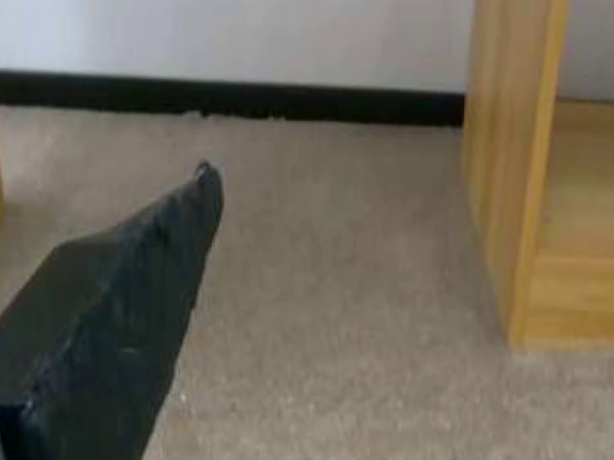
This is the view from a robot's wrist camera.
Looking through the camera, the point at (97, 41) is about 1.099 meters away.
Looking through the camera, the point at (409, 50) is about 1.060 meters away.
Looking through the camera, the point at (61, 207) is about 0.918 meters away.
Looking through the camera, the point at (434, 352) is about 0.690 meters away.
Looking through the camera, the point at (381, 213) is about 0.895 meters away.
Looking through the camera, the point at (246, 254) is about 0.831 meters away.
